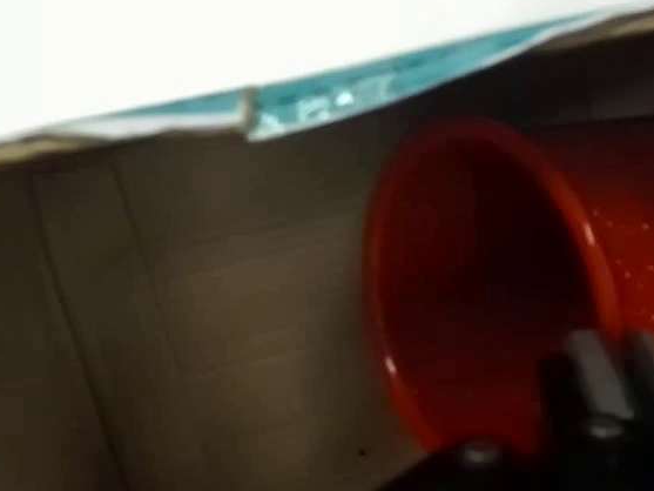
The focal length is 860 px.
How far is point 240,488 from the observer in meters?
0.318

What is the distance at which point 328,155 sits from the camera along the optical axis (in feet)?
0.981

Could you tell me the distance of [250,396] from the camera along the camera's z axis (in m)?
0.313

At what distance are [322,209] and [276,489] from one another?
104 millimetres

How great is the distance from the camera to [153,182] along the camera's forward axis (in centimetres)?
30.4

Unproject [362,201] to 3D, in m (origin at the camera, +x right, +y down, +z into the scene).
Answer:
(0.013, -0.015, 0.301)

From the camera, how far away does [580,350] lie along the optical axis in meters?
0.155

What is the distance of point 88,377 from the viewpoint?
12.14 inches

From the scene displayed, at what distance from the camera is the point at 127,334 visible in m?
0.310

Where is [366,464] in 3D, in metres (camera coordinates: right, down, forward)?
(0.015, 0.080, 0.312)

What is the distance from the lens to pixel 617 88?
0.285m

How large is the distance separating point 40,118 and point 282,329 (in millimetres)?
107

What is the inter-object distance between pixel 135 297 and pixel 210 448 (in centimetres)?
6.0

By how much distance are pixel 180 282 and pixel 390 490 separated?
206 millimetres

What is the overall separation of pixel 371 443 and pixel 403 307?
0.096 meters

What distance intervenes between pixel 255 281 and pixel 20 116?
3.72 inches

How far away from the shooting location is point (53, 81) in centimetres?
30.9

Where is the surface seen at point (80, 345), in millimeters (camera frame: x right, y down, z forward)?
(-83, 35, 309)
